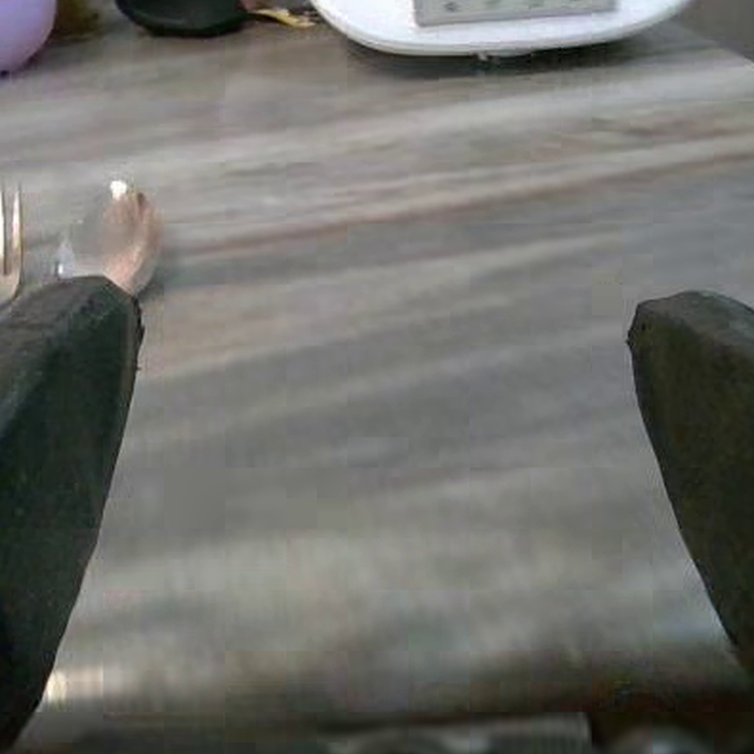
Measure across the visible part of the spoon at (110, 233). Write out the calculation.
True span ≈ 3.3 cm
Opposite edges: (73, 225), (159, 245)
Span in the image = √((159 − 73)² + (245 − 225)²) = 88 px
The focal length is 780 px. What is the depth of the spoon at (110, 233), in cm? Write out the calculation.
Depth = focal length × true span / span in the image = 780 × 3.3 / 88 = 29.2 cm
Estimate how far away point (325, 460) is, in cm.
20.2
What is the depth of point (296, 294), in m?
0.274
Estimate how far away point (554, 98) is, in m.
0.430
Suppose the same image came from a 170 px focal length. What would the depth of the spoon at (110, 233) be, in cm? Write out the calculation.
Depth = focal length × true span / span in the image = 170 × 3.3 / 88 = 6.4 cm
